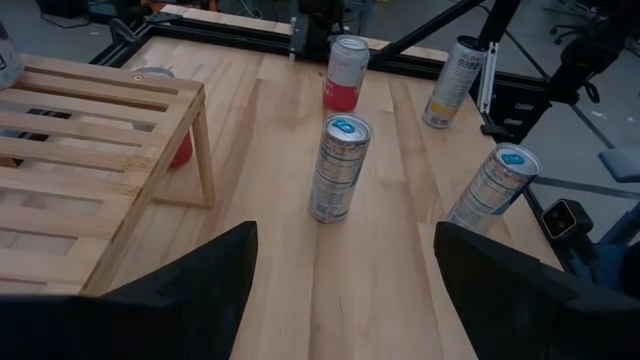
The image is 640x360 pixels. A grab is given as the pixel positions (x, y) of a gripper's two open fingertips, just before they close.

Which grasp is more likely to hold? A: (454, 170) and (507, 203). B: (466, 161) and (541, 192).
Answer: B

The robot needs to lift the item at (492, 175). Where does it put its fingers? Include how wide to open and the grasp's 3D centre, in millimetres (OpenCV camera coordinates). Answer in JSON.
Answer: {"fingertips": [[475, 159], [533, 195]], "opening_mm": 73, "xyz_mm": [210, -7, 373]}

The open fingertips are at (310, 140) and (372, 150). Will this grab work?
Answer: Yes

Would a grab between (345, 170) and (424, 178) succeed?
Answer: No

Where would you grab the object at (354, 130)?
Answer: [[311, 142], [373, 158]]

